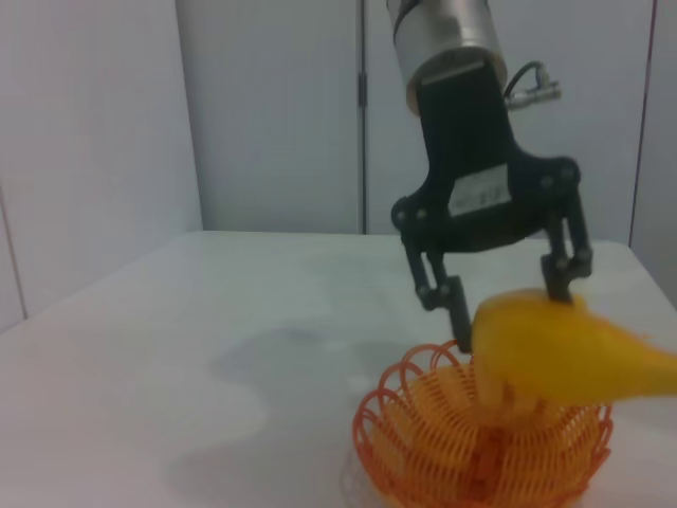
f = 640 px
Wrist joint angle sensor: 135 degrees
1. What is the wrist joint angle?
The wrist joint angle is 135 degrees.
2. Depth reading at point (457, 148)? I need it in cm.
roughly 34.0 centimeters
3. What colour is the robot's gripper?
Mostly black
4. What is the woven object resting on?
On the flat tabletop
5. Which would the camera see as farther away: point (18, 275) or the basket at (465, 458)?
point (18, 275)
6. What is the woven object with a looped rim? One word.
Basket
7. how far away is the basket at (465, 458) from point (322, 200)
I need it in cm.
roughly 58.0 centimeters
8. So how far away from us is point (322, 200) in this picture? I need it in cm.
roughly 90.1 centimeters
